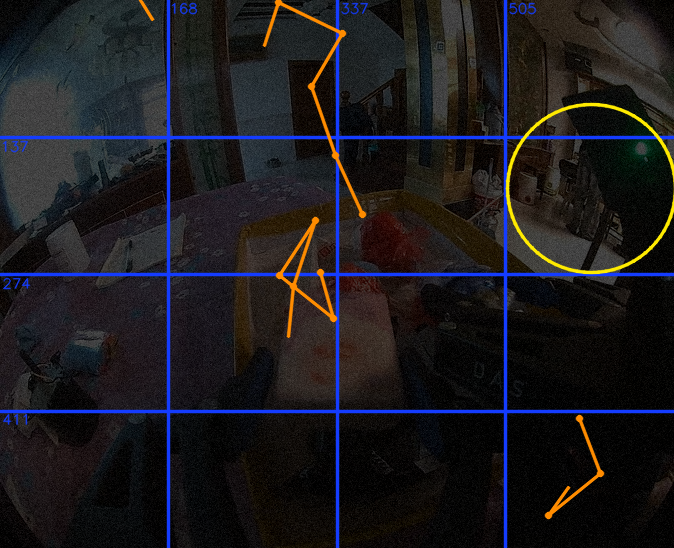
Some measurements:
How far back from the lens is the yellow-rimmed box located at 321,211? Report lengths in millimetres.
320 mm.
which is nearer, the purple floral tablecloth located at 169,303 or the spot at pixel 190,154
The purple floral tablecloth located at 169,303.
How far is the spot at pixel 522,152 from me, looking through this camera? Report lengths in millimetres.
2461 mm.
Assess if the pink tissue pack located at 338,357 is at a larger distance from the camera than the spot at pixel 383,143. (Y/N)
N.
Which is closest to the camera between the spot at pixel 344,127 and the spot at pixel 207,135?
The spot at pixel 207,135.
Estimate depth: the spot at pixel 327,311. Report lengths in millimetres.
117 mm.
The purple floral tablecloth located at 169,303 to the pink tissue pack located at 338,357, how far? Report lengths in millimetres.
245 mm.
